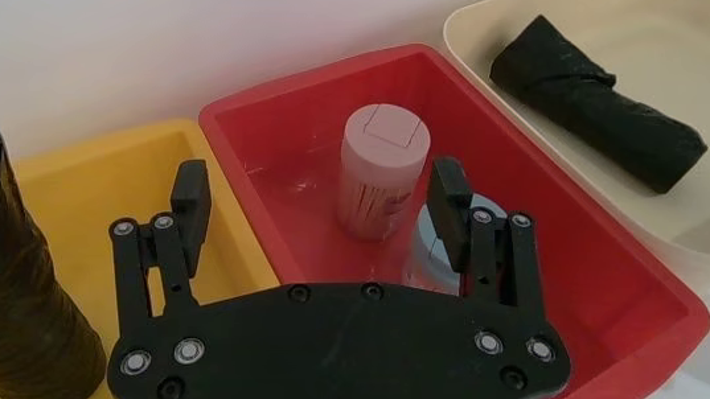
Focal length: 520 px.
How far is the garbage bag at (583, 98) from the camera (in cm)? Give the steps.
Actual size ≈ 17.0 cm
Opposite edges: (510, 44), (685, 174)
Size in the image = √((685 − 510)² + (174 − 44)²) = 218 px
Depth = focal length × actual size / size in the image = 520 × 17.0 / 218 = 40.6 cm
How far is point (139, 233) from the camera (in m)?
0.150
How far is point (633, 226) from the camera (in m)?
0.292
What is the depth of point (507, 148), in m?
0.350
